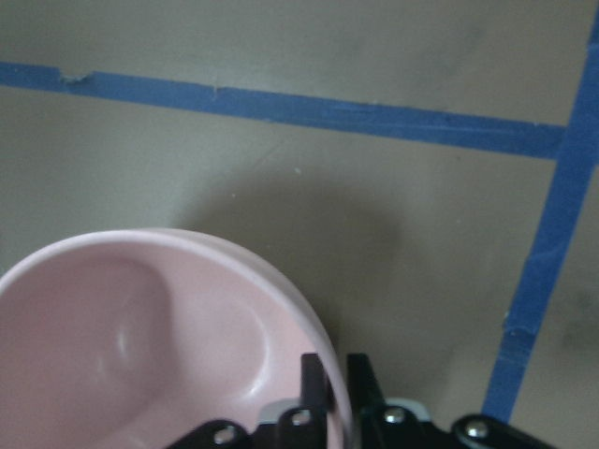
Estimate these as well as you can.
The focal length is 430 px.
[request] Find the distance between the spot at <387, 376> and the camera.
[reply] around 6.5 in
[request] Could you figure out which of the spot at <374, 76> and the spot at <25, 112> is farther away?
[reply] the spot at <25, 112>
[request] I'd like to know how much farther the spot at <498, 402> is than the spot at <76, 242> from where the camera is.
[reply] around 0.9 in
